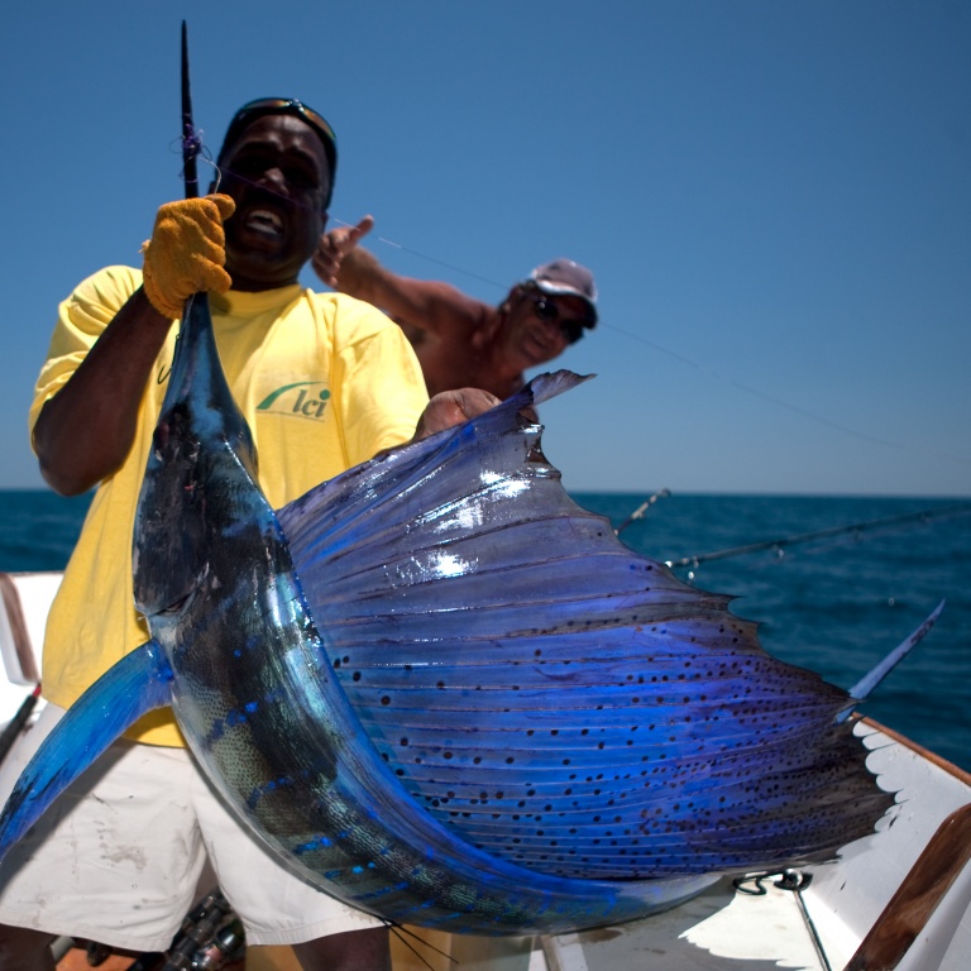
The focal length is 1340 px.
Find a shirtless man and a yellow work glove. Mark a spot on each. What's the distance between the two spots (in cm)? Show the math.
Shirtless man: pixel (467, 320), depth: about 282.7 cm
Yellow work glove: pixel (186, 252), depth: about 127.3 cm
Offset in the image plane: about 27.6 cm
Depth offset = 282.7 - 127.3 = 155.4 cm
Total distance = sqrt(offset in the image plane^2 + depth offset^2) = sqrt(27.6^2 + 155.4^2) = 157.8 cm
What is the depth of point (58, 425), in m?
1.42
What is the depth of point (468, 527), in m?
1.17
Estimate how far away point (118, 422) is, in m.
1.43
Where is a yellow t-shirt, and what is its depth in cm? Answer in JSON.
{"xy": [292, 419], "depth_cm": 147.1}
